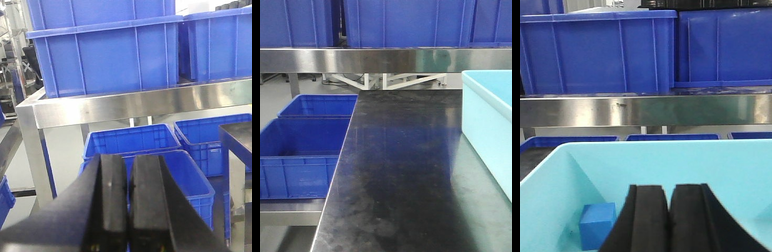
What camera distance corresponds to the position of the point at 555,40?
63.7 centimetres

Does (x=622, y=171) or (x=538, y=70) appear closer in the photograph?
(x=622, y=171)

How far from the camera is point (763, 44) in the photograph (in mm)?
692

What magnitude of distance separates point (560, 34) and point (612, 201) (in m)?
0.393

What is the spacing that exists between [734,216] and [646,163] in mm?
126

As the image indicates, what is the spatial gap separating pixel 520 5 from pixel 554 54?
7.76 inches

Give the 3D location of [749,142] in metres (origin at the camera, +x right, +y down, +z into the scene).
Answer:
(0.117, 0.018, 0.343)

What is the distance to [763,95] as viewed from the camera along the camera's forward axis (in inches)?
21.44

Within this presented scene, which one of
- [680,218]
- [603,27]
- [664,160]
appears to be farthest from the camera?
[603,27]

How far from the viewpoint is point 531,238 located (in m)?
0.294

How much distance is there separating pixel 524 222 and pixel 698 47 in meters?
0.555

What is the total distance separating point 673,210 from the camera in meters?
0.093

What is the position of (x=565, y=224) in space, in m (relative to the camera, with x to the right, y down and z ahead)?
(-0.091, 0.112, 0.363)

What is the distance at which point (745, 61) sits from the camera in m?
0.707

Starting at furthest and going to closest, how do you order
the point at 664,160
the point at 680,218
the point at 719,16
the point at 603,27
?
the point at 719,16
the point at 603,27
the point at 664,160
the point at 680,218

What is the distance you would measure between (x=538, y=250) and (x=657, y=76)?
421mm

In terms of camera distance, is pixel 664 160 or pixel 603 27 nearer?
pixel 664 160

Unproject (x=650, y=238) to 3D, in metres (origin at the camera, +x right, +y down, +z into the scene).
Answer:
(0.001, 0.029, 0.082)

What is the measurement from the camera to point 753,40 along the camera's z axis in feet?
2.273

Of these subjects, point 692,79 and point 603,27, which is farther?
point 692,79

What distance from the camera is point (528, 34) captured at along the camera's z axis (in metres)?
0.642

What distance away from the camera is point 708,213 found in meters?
0.090

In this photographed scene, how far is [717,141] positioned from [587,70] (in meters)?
0.387
